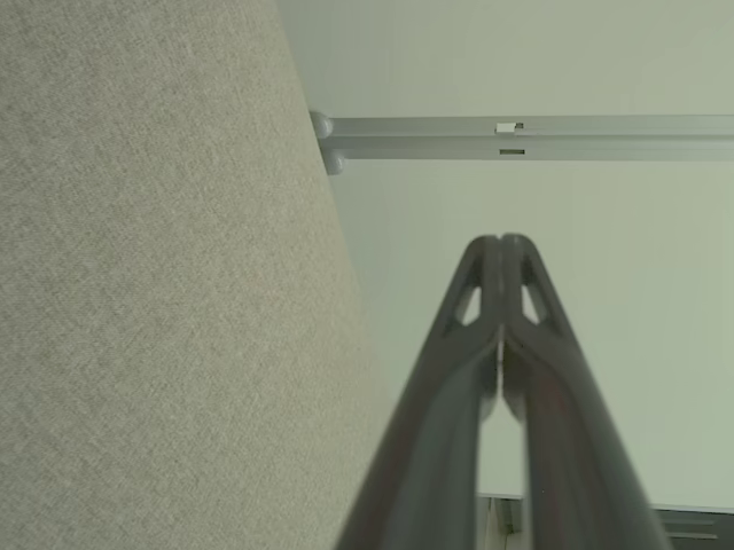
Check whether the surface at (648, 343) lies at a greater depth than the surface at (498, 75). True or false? True
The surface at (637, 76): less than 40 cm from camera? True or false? False
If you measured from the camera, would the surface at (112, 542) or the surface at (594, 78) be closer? The surface at (112, 542)
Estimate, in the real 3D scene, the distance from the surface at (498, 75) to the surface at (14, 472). 59.6 cm
